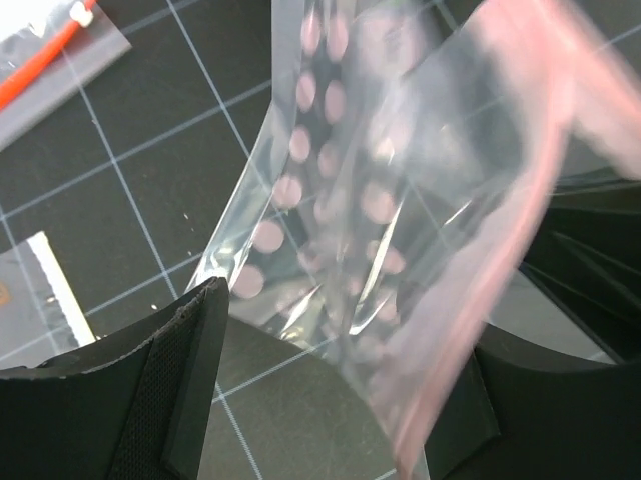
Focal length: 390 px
> Camera-to-surface at (309, 107) range?
0.342 metres
> How far off is the surface at (265, 288) from whoever took this picture?
0.312 metres
> depth from camera for the surface at (148, 443)
0.080 metres
